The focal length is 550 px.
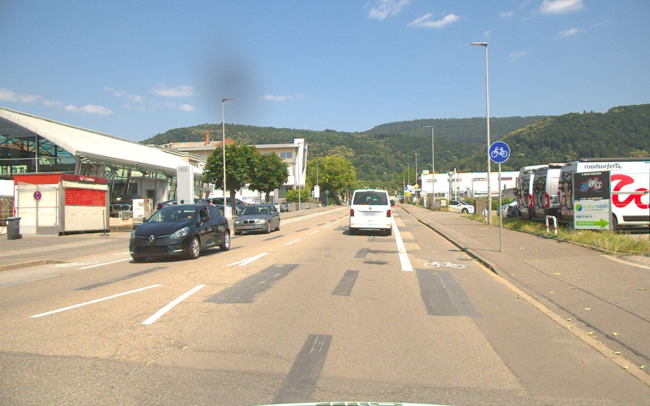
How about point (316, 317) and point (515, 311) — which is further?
point (515, 311)

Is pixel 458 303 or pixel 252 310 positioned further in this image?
pixel 458 303

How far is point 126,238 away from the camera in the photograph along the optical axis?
2532cm

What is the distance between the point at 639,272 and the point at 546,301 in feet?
9.73

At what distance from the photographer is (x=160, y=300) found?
8454 millimetres

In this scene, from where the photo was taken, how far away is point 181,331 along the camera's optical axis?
6.53 metres

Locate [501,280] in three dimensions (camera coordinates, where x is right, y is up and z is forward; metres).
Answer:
(3.48, -1.58, 11.13)

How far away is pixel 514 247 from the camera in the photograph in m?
16.0

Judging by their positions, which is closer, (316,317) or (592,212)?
(316,317)

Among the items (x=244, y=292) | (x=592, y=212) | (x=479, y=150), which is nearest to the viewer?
(x=244, y=292)

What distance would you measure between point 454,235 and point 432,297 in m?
13.8

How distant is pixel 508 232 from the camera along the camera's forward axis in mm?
21710

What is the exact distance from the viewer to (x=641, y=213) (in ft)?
61.3

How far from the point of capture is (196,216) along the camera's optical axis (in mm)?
16008

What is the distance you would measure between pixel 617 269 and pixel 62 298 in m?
10.5

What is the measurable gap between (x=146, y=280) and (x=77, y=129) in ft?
149

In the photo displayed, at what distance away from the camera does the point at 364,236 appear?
2321 cm

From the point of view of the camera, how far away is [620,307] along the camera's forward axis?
782 cm

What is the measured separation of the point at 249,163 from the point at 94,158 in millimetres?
13224

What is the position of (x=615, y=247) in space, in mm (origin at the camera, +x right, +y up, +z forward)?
(7164, -1141, 13738)

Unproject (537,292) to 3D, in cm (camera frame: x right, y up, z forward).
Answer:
(362, -154, 953)

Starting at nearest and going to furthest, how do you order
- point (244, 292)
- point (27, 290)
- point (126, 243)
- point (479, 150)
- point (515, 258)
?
point (244, 292)
point (27, 290)
point (515, 258)
point (479, 150)
point (126, 243)

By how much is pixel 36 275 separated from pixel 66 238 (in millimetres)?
13219
